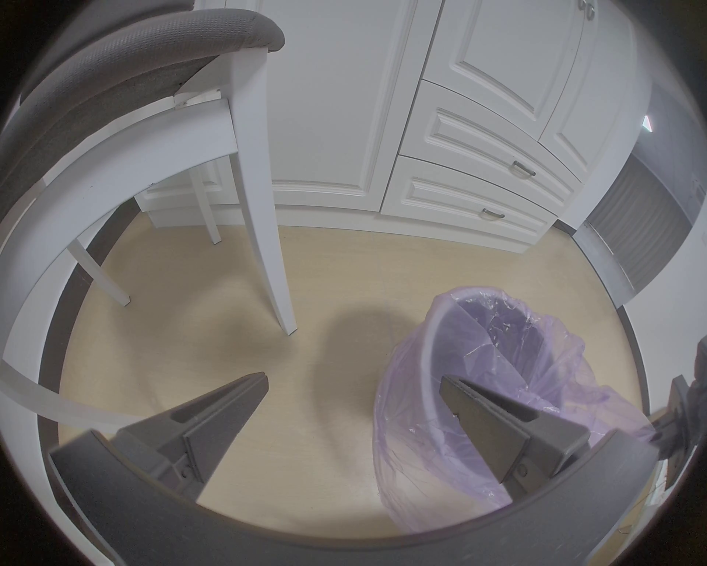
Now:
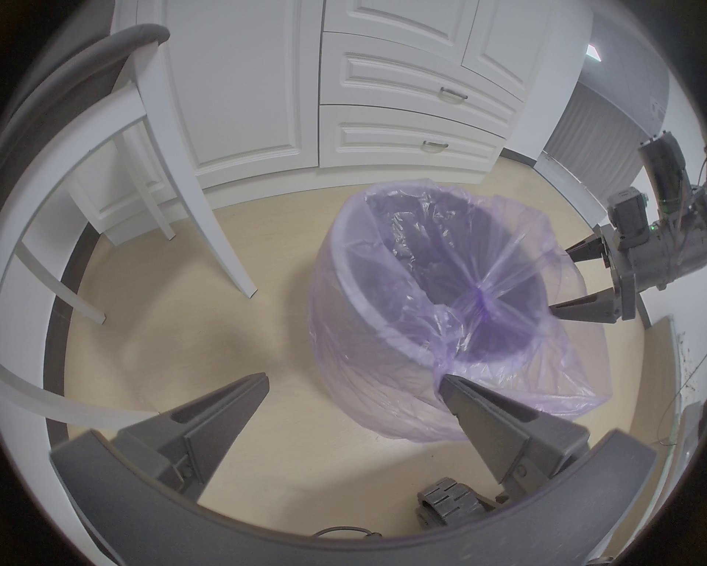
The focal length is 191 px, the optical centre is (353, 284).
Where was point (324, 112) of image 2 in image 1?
[400, 163]
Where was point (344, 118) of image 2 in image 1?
[417, 173]
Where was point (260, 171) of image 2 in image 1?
[322, 203]
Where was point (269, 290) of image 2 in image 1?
[308, 331]
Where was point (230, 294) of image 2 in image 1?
[268, 324]
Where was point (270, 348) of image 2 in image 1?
[299, 391]
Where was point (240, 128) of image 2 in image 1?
[314, 156]
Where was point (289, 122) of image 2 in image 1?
[364, 164]
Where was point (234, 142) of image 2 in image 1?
[304, 168]
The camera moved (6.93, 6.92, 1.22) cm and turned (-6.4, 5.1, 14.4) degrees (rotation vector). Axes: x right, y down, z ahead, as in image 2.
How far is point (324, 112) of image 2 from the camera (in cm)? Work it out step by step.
Same point in image 1: (400, 163)
Lens distortion: too large to triangulate
Depth ≈ 37.8 cm
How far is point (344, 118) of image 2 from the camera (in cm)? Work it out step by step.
Same point in image 1: (417, 173)
Lens distortion: too large to triangulate
Depth ≈ 40.5 cm
